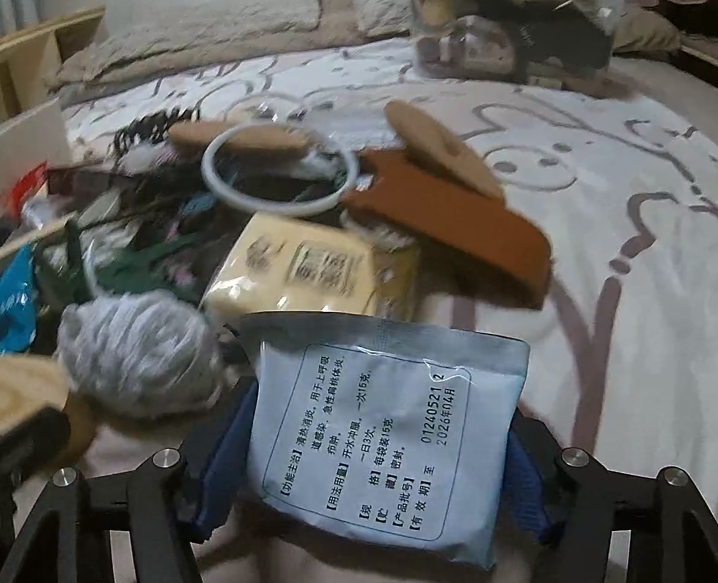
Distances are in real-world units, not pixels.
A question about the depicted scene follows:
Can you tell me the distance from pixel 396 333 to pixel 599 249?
0.490 feet

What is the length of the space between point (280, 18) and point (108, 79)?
1.590ft

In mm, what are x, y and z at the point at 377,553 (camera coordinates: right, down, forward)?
(5, 77, 92)

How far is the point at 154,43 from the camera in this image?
706mm

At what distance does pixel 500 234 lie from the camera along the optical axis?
0.162 m

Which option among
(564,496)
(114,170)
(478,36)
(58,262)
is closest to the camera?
(564,496)

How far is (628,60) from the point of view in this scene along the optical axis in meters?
0.700

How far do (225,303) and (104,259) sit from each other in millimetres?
95

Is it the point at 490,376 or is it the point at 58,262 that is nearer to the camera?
the point at 490,376

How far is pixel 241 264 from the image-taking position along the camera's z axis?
13.6 cm

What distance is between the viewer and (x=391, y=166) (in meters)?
0.177

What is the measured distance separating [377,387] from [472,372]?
0.025m

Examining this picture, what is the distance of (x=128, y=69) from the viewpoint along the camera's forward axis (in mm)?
714

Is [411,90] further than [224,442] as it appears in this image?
Yes

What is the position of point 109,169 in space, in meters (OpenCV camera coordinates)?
(-0.179, -0.086, 0.217)

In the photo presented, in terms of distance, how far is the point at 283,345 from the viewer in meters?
0.107

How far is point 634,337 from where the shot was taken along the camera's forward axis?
0.132m

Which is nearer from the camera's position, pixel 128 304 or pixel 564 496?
pixel 564 496

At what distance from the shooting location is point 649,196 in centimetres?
22.5

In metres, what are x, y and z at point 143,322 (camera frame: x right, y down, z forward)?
(-0.075, 0.011, 0.116)

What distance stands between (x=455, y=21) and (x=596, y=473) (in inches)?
23.36

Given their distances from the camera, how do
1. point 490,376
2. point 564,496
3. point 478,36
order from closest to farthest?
point 564,496, point 490,376, point 478,36

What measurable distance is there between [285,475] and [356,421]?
0.024m
